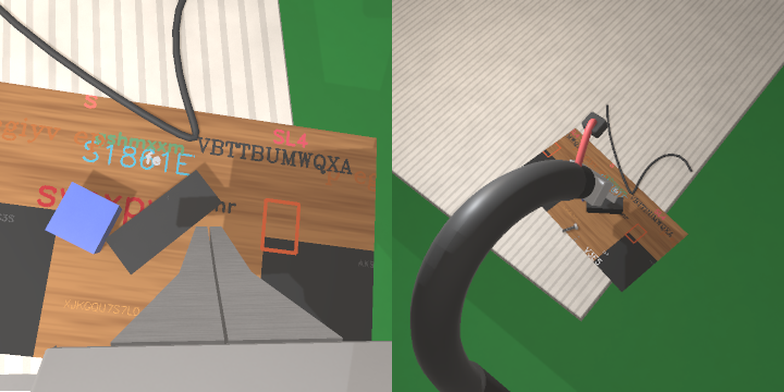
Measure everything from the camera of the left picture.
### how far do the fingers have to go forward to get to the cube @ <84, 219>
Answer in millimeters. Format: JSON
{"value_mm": 84}

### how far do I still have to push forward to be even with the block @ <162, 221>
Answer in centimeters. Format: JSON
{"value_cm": 9.6}

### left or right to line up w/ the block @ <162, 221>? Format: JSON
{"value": "left"}

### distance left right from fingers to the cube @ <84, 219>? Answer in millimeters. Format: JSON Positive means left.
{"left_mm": 81}

